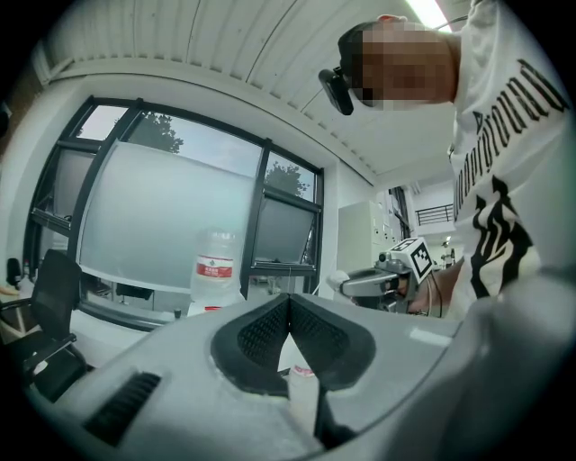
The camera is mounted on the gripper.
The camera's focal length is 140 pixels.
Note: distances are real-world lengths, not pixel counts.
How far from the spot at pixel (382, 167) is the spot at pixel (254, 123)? 2.29 m.
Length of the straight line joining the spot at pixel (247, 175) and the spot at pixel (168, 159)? 0.83 m.
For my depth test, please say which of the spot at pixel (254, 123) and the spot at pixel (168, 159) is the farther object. The spot at pixel (254, 123).
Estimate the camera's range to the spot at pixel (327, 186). 1.88 m.
